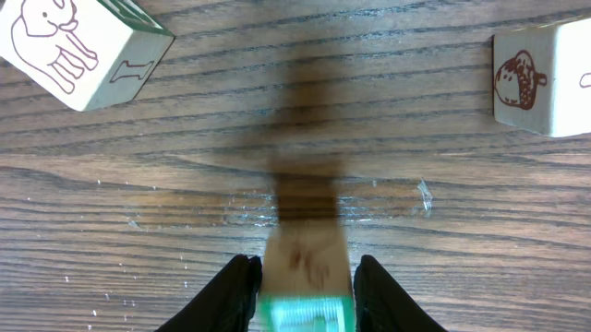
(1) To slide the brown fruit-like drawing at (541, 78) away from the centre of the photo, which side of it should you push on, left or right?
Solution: Left
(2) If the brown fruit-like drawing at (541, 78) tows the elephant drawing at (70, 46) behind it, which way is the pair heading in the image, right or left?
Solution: Right
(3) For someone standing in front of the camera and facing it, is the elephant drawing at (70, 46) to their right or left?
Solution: Right
